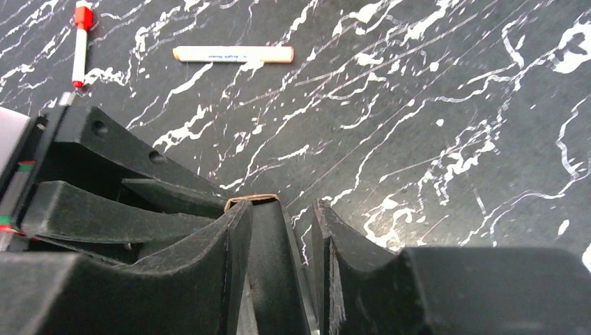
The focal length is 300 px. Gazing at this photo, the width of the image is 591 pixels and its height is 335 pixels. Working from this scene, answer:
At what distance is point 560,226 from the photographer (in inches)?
7.57

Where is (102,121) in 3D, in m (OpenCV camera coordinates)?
(-0.093, -0.024, 0.144)

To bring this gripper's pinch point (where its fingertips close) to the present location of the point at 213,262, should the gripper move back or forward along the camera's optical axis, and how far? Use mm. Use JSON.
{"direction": "back", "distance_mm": 69}

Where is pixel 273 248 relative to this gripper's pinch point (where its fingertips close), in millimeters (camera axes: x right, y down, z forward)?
(-6, 29, 34)

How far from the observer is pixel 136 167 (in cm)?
15.6

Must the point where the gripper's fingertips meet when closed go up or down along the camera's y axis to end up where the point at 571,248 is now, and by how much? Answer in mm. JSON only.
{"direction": "down", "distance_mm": 31}

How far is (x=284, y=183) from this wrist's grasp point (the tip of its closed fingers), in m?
0.095

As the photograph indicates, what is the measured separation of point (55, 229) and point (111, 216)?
2.4 cm

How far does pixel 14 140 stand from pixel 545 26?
343 mm

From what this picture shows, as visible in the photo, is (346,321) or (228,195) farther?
(228,195)

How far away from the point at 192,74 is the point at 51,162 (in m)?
0.190

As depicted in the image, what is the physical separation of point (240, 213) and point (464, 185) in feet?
0.551

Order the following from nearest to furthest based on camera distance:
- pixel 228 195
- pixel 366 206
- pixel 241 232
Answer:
pixel 241 232 → pixel 228 195 → pixel 366 206

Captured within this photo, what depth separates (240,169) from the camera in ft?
0.840

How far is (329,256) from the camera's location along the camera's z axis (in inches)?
3.37

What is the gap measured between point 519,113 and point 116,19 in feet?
1.357

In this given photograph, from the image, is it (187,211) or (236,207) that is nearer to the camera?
(236,207)

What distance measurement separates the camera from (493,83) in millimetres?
227

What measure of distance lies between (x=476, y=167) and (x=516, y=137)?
0.035 m

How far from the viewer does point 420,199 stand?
0.710ft

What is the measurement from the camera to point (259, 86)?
0.901ft

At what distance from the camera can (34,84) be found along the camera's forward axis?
347 millimetres

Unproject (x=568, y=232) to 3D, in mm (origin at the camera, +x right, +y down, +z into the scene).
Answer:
(174, 40, 191)

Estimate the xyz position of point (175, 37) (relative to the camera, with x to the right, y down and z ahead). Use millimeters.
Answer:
(-126, -140, 316)

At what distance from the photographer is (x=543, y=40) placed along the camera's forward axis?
0.227 m

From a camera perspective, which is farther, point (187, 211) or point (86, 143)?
point (187, 211)

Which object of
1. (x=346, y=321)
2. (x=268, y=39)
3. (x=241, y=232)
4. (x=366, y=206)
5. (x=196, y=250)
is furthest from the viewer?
(x=268, y=39)
